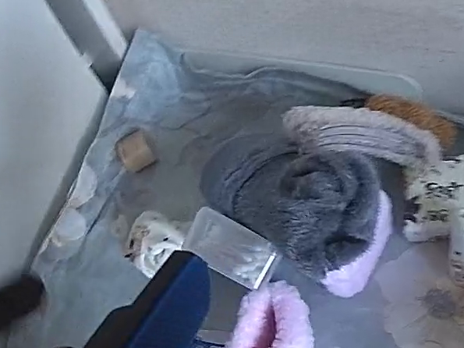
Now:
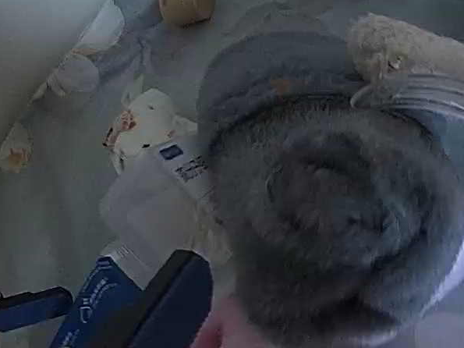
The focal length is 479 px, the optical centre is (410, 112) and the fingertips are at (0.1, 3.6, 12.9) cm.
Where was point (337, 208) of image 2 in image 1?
[320, 186]
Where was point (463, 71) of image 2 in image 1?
[347, 120]
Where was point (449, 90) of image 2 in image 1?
[343, 133]
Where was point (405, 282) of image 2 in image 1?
[362, 211]
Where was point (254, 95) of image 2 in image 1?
[247, 166]
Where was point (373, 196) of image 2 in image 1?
[335, 174]
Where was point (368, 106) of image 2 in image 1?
[308, 151]
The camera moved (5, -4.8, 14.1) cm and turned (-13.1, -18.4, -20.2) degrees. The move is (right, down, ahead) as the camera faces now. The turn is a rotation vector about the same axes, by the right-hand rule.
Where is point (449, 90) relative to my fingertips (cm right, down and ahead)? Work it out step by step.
In image 1: (343, 133)
Lens distortion: small
Without the rotation = (343, 133) rotated by (13.1, 18.4, 20.2) degrees = (512, 26)
Shift in y = 26 - 90 = -64 px
Pixels from centre = 26 - 112 = -86 px
Depth = (focal length * move down - pixels from centre * move ahead) / shift = (479 * (-4.8) - (-86) * 14.1) / (-64) = (-2299.2 - (-1212.6)) / (-64) = -1086.6 / (-64) = 17.0 cm
Right of the camera = (x - centre x) * depth / focal length = (449 - 410) * 17.0 / 479 = 1.4 cm
Down from the camera = (y - centre y) * depth / focal length = (90 - 112) * 17.0 / 479 = -0.8 cm
Offset = (right, down, depth) - fingertips = (1.4, -0.8, 17.0) - (0.1, 3.6, 12.9) = (1.3, -4.4, 4.1) cm
Would the fingertips close on that exact spot? no
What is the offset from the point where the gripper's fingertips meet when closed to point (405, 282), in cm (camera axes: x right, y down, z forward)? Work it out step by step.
In image 1: (362, 211)
Lens distortion: small
Without the rotation = (362, 211) rotated by (13.1, 18.4, 20.2) degrees = (503, 107)
Shift in y = 107 - 282 = -175 px
Pixels from centre = 107 - 112 = -5 px
Depth = (focal length * move down - pixels from centre * move ahead) / shift = (479 * (-4.8) - (-5) * 14.1) / (-175) = (-2299.2 - (-70.5)) / (-175) = -2228.7 / (-175) = 12.7 cm
Right of the camera ~ -0.1 cm
Down from the camera ~ 4.7 cm
Offset = (right, down, depth) - fingertips = (-0.1, 4.7, 12.7) - (0.1, 3.6, 12.9) = (-0.2, 1.1, -0.2) cm
Would the fingertips close on that exact spot? yes
